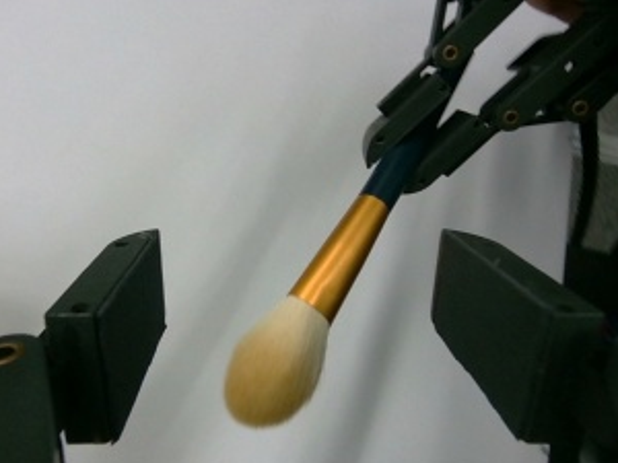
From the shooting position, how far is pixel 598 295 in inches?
10.01

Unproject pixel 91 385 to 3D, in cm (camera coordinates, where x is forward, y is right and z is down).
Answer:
(6.8, -3.5, 2.5)

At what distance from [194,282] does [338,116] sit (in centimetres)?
15.8

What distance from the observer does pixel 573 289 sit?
25.5 cm

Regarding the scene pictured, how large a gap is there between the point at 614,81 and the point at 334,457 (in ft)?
0.588

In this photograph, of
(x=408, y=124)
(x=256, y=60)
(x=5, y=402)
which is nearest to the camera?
(x=5, y=402)

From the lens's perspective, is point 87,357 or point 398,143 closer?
point 87,357

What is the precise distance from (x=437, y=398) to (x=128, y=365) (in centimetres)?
17.7

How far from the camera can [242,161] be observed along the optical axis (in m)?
0.288

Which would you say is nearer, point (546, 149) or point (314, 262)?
point (314, 262)

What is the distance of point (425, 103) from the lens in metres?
0.162

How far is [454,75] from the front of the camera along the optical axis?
6.37 inches

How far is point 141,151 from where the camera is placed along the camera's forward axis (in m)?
0.287

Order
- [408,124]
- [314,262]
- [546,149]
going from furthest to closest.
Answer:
[546,149] → [408,124] → [314,262]

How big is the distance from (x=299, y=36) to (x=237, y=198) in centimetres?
17.1

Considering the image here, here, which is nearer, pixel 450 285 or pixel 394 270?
pixel 450 285

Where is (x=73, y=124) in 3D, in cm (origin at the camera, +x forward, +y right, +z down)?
(29.6, -16.5, -7.5)

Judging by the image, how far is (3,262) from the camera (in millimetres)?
235

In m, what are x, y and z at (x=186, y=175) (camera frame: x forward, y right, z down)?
(0.278, -0.078, -0.035)

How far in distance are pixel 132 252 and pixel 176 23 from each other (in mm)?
340

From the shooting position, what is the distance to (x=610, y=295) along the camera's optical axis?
255mm

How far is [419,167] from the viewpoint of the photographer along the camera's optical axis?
171 millimetres

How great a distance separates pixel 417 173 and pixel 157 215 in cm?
15.9
